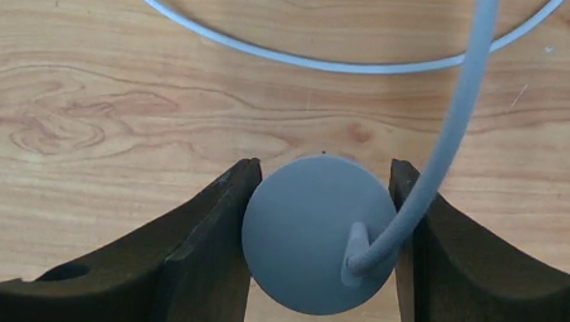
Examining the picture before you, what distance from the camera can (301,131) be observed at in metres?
0.233

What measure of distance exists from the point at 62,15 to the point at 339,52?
0.407 feet

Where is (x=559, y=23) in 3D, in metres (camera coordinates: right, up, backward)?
(0.107, 0.053, -0.198)

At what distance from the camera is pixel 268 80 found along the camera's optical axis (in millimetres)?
230

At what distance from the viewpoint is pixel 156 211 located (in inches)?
10.13

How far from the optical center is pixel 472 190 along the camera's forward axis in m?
0.222

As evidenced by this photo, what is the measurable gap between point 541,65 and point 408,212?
0.447 feet

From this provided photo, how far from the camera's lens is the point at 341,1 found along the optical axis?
215 mm

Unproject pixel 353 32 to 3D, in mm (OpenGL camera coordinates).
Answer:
(28, 53, -217)

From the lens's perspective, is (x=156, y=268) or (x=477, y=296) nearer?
(x=477, y=296)

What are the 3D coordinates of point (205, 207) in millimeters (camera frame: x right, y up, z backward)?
(-15, -9, -109)

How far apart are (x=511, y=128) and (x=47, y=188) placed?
210 mm

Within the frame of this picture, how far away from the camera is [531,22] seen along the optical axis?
198 mm

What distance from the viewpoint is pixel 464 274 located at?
7.1cm

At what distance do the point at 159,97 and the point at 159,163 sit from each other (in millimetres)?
30

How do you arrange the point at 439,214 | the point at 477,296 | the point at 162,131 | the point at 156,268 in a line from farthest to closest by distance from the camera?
the point at 162,131
the point at 439,214
the point at 156,268
the point at 477,296

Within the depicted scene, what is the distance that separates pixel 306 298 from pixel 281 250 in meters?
0.011

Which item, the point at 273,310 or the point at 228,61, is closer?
the point at 228,61

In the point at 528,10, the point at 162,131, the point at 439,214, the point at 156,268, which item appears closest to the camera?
the point at 156,268

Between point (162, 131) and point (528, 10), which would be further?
point (162, 131)

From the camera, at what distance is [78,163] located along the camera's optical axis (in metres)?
0.261

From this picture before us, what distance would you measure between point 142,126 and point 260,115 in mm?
55

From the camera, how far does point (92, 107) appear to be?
0.252 meters
